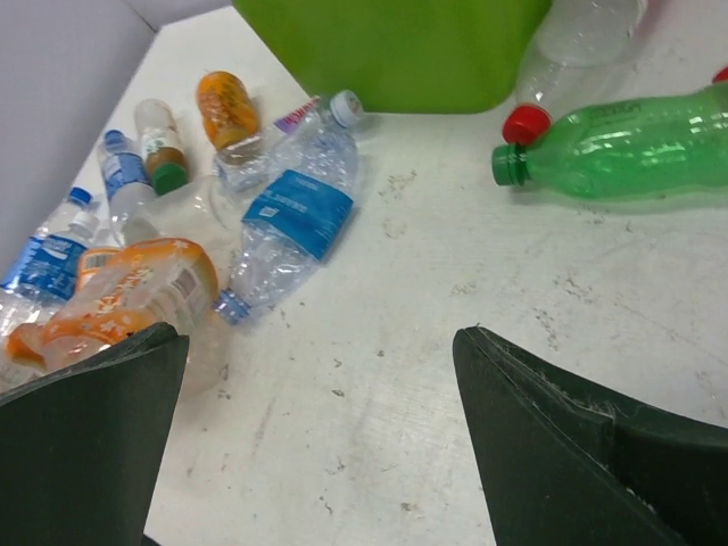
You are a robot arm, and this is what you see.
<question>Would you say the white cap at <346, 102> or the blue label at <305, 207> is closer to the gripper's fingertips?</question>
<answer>blue label</answer>
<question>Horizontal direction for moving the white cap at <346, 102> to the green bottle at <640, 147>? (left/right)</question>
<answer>right</answer>
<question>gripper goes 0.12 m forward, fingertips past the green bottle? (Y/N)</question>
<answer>N</answer>
